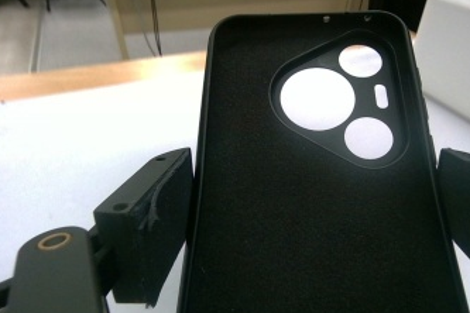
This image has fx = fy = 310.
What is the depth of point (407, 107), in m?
0.10
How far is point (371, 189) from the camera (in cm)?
9.0
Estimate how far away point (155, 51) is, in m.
1.40
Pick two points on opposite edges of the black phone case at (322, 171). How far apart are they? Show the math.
Actual span: about 7.0 cm
Edges: (196, 171), (434, 171)
Span in pixels = 434 - 196 = 238 px
